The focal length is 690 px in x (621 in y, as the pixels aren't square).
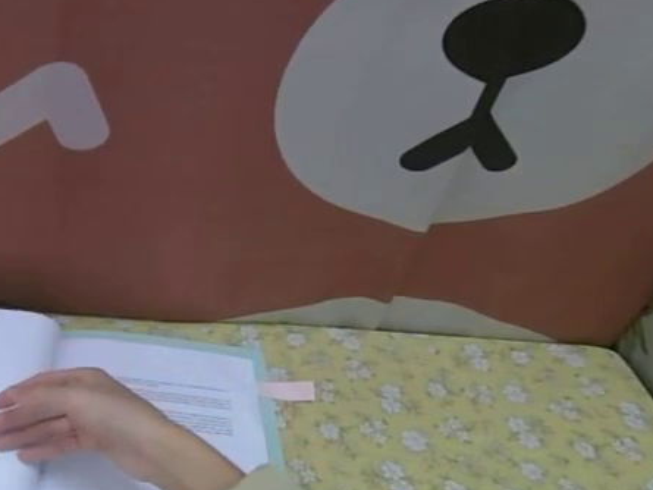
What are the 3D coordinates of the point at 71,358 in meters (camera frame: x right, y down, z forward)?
(-0.224, 0.115, 0.592)

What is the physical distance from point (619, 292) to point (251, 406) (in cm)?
39.7

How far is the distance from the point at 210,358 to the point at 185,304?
63 mm

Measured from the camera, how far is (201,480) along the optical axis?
422 mm

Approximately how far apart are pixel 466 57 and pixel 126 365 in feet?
1.278

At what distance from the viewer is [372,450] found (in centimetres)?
63.7

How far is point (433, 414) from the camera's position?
0.692 meters

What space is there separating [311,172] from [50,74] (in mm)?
230

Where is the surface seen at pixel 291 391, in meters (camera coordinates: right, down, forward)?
(-0.031, 0.149, 0.650)

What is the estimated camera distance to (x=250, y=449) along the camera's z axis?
588 millimetres

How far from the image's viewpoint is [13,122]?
19.19 inches

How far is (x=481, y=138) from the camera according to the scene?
629 millimetres

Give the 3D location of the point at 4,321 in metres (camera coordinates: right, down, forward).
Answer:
(-0.291, 0.078, 0.591)

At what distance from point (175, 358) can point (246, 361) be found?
71 mm

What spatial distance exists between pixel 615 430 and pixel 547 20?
1.365 feet

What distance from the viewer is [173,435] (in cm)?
42.5

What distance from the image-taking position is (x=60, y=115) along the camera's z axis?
1.618 ft

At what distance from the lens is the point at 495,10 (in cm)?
55.1
